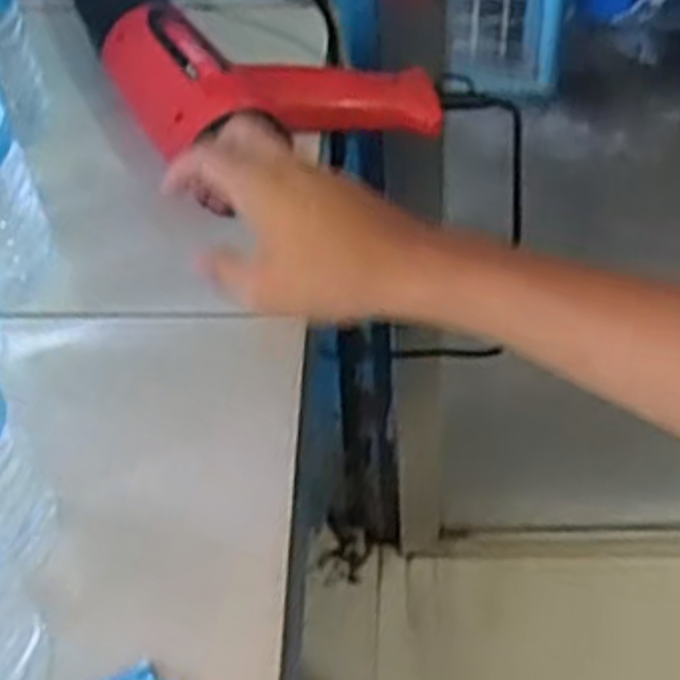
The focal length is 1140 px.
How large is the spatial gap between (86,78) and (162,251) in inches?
6.76

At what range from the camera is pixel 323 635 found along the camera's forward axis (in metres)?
1.41

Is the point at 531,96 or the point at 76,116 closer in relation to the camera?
the point at 76,116

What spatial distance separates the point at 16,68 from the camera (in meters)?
0.76

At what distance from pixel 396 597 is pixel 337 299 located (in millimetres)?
1058

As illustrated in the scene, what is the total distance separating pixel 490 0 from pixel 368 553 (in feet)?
3.09

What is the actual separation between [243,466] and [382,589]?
0.91m

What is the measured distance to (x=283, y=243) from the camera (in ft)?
1.68

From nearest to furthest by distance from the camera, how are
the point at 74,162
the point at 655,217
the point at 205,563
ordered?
the point at 205,563, the point at 74,162, the point at 655,217

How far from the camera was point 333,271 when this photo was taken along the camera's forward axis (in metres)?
0.50

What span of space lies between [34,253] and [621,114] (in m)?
1.63

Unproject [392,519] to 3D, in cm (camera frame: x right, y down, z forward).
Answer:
(6.6, 22.3, 144.4)

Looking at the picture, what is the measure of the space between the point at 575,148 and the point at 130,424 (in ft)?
5.23

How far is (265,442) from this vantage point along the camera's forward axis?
64.7 centimetres

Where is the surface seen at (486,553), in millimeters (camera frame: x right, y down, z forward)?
(186, 269, 1468)

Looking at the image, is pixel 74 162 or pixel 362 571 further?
pixel 362 571

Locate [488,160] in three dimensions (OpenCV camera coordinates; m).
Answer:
(0.254, -0.308, 1.927)

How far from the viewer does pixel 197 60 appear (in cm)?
70.1

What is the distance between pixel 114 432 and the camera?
25.33 inches

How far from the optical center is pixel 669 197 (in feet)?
6.07

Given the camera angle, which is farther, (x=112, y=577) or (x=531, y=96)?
(x=531, y=96)

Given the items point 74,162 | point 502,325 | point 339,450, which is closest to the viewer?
point 502,325

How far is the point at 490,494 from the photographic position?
4.619 ft
